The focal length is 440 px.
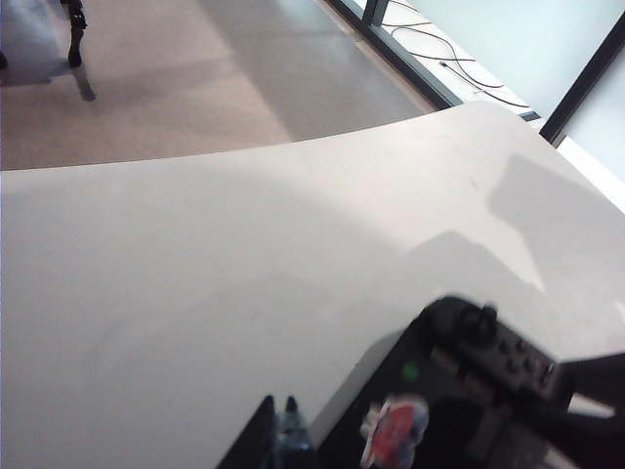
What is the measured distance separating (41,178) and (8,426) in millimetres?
191

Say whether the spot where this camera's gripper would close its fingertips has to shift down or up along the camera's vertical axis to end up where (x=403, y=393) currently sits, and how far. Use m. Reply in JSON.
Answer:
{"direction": "down", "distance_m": 0.060}

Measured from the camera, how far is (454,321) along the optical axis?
314mm

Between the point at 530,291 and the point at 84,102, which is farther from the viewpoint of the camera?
the point at 84,102

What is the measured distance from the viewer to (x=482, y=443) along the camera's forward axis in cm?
27.8

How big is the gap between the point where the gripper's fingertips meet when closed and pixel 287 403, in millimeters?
193

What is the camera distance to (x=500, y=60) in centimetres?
165.6

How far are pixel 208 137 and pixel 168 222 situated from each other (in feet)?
4.08

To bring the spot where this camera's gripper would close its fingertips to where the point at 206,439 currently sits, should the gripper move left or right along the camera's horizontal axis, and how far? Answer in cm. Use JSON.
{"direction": "left", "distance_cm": 5.7}

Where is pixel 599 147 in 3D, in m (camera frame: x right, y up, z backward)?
(0.848, 0.270, -1.358)

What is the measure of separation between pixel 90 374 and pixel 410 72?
2.03 metres

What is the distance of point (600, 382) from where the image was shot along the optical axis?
292 mm

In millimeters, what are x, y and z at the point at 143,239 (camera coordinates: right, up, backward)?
(-134, -3, -335)

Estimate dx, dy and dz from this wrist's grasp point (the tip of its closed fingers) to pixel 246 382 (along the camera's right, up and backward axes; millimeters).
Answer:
(-38, -56, -189)

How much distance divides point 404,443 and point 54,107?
160.3 cm

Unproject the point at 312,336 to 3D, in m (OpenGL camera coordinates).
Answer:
(-0.006, -0.072, -0.315)

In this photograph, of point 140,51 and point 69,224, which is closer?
point 69,224

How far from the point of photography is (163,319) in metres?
0.30

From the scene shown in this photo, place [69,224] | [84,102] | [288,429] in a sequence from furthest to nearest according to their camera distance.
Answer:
[84,102] > [69,224] > [288,429]

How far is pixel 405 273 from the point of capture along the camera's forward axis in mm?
373

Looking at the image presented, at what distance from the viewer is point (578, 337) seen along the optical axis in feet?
1.21

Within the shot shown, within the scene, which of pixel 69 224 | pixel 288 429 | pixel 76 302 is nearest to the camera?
pixel 288 429

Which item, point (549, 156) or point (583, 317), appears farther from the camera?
point (549, 156)

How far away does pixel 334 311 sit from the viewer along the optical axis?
13.10 inches

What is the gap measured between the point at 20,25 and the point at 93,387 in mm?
1980

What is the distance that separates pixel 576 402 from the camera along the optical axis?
0.33 metres

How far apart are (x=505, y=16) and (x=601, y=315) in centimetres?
153.1
